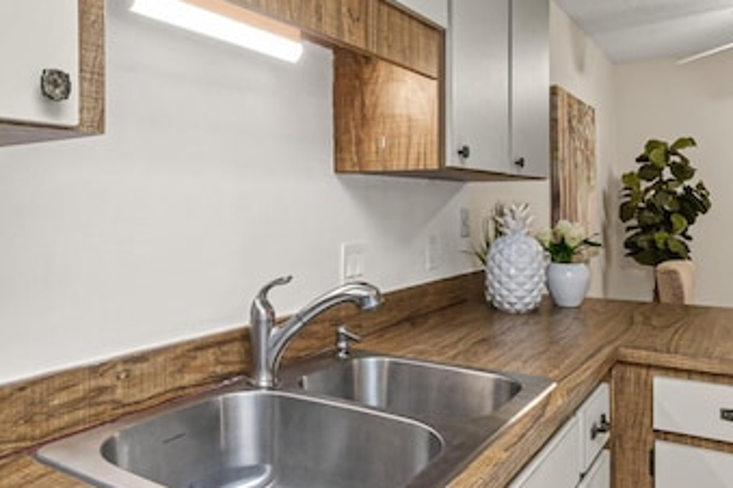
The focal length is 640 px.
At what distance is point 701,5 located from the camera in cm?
355

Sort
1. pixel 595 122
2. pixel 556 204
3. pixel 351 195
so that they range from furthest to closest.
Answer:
pixel 595 122 → pixel 556 204 → pixel 351 195

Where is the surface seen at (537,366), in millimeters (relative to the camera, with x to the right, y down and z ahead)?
(370, 264, 1426)

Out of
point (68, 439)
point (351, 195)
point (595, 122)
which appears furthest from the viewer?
point (595, 122)

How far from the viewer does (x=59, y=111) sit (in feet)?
2.21

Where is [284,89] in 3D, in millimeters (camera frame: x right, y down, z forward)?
(-192, -360, 1458)

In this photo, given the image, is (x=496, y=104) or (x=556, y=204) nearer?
(x=496, y=104)

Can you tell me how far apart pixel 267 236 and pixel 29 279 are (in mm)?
549

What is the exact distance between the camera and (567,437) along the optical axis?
132 cm

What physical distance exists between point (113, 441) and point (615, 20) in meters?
3.73

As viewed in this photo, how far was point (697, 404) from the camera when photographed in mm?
1635

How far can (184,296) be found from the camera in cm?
121

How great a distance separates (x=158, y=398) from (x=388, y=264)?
0.90 metres

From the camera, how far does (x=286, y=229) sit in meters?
1.48

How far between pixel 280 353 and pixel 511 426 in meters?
0.46

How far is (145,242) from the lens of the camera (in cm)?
113

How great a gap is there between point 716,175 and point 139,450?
16.1 ft

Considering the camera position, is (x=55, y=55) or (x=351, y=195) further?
(x=351, y=195)

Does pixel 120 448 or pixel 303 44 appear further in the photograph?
pixel 303 44

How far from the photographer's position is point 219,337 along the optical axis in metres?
1.25

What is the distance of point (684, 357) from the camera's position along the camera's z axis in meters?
1.62

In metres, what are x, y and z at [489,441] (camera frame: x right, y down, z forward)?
(0.18, 0.29, 0.98)

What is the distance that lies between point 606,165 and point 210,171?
4.16m
